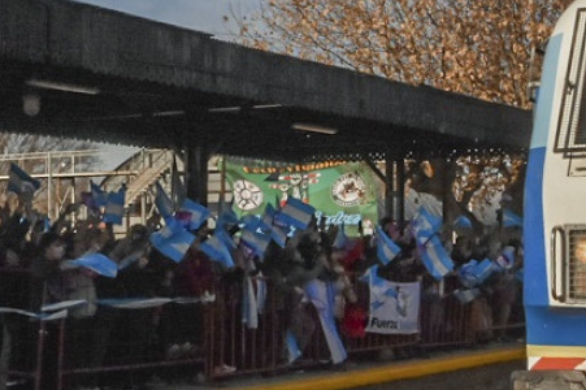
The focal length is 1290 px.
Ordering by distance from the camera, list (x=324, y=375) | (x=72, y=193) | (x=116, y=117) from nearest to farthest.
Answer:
(x=324, y=375), (x=116, y=117), (x=72, y=193)

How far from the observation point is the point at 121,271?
13109 millimetres

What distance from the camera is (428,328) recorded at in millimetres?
17451

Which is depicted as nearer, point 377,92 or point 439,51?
point 377,92

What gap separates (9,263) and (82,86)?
289cm

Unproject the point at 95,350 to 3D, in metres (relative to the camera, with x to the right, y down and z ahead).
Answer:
(-1.91, 1.51, 12.65)

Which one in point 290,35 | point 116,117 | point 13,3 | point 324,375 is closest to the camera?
point 13,3

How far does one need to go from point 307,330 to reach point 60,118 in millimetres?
5200

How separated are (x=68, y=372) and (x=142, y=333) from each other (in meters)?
1.25

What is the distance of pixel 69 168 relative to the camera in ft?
146

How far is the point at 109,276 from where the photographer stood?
492 inches

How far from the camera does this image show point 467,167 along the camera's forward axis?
30.2 meters

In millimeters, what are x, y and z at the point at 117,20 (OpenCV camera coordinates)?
(-1772, -1770, 13331)

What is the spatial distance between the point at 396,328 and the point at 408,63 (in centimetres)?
1272

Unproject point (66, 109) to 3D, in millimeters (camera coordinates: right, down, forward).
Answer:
(-2959, -1112, 17248)

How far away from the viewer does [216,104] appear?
16520 mm

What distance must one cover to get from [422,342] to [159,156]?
18.5 metres

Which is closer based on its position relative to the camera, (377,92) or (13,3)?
(13,3)

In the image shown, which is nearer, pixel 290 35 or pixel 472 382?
pixel 472 382

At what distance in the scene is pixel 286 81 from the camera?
15.7 metres

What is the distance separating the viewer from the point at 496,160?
28.3 meters

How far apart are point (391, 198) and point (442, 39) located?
6696 millimetres

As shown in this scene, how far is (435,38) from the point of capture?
27996 mm
